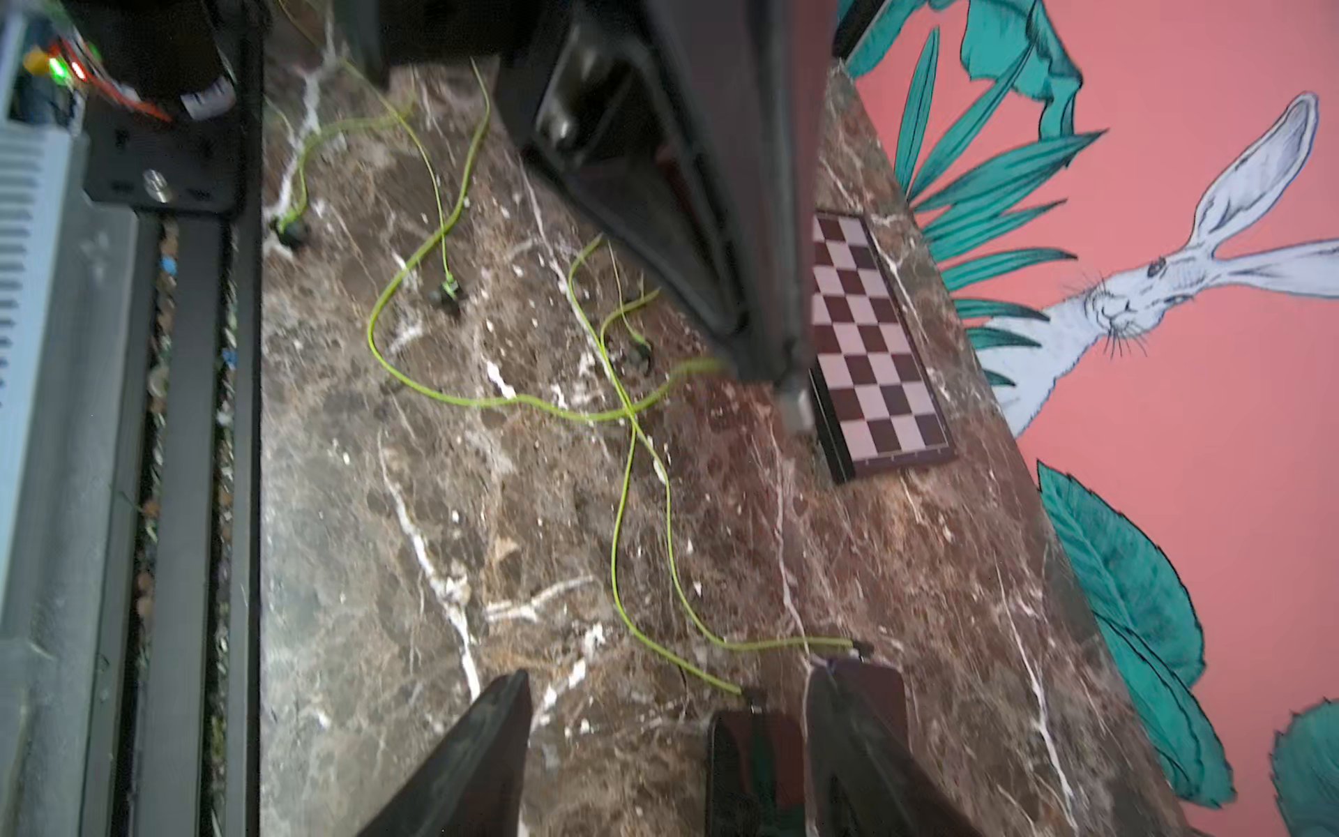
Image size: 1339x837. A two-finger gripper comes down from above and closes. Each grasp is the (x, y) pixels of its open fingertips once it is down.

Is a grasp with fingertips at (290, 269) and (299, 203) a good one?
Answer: Yes

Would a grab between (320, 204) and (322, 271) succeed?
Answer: No

